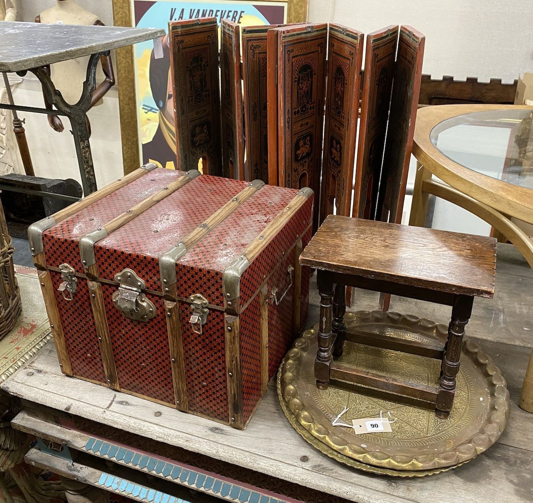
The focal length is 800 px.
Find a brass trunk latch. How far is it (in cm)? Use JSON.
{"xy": [132, 297], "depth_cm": 182.6}
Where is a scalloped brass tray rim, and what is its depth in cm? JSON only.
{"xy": [457, 450], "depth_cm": 177.1}
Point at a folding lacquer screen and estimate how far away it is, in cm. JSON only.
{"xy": [387, 124], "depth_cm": 231.1}
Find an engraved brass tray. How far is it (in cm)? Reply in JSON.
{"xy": [412, 420], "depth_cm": 187.5}
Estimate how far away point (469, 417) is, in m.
1.87
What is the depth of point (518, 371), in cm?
207.0
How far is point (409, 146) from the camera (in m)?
2.08
